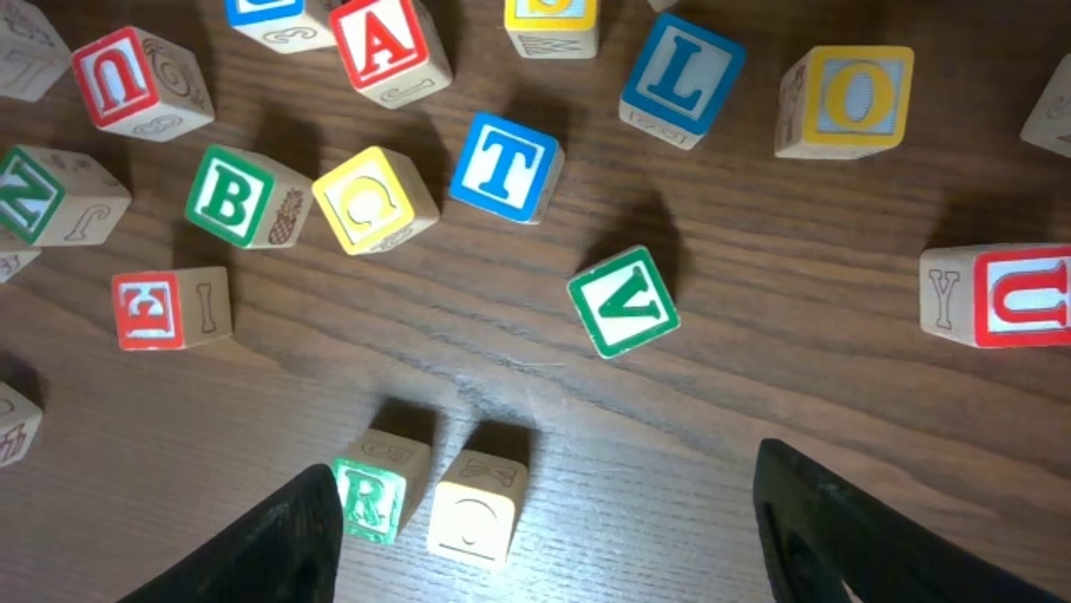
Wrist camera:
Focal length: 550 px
Question: In the camera's image, would moving the green block @ <620, 292> straight to the left head it toward the green-edged block @ <370, 484>?
Answer: yes

Question: Rejecting the object shown lower in the frame, which of the blue block @ <511, 161> or the green-edged block @ <370, 484> would be chosen?
Answer: the blue block

Question: In the camera's view, should the gripper head left or right to get from the green block @ <620, 292> to the green-edged block @ <370, 484>?
Answer: left

